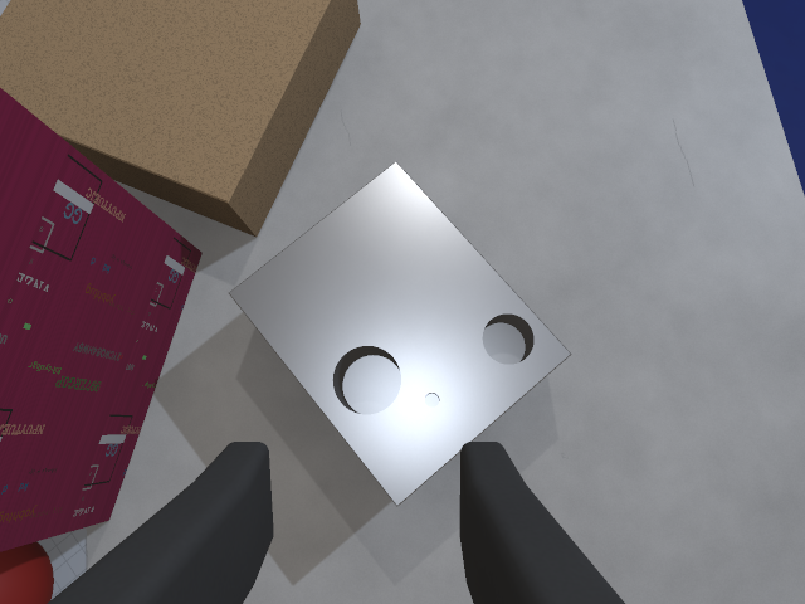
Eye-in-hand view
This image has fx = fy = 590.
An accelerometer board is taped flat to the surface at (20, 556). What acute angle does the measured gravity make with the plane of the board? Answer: 12°
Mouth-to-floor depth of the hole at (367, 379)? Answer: 4 centimeters
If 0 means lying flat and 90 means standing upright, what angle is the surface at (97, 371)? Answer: 90°
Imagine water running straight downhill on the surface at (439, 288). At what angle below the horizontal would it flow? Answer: 0°
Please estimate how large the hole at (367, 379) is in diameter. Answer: 3 centimeters
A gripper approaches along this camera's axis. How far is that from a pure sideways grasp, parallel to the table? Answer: 78°
